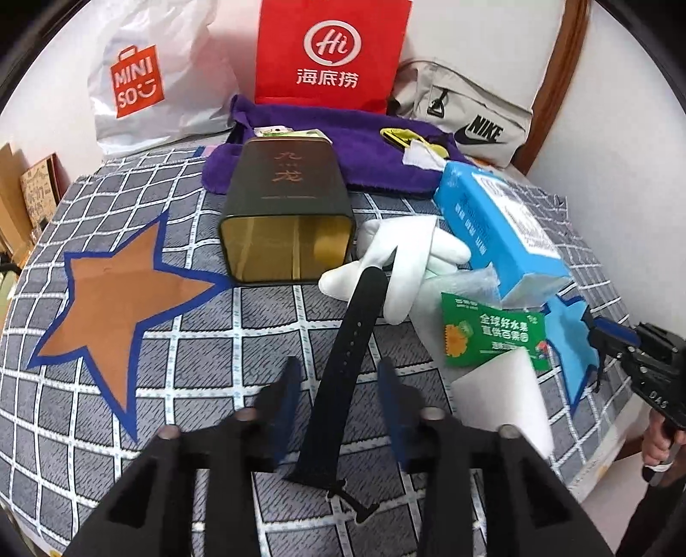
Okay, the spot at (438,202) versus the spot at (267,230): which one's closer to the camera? The spot at (267,230).
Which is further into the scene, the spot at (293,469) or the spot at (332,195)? The spot at (332,195).
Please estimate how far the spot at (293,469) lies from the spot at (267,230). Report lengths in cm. 13.1 centimetres.
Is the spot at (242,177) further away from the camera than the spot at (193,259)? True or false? False.
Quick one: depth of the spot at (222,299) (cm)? 16.6 centimetres.
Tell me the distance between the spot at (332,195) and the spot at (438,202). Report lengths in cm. 17.7 centimetres.
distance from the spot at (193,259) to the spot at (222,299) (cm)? 4.9 centimetres.
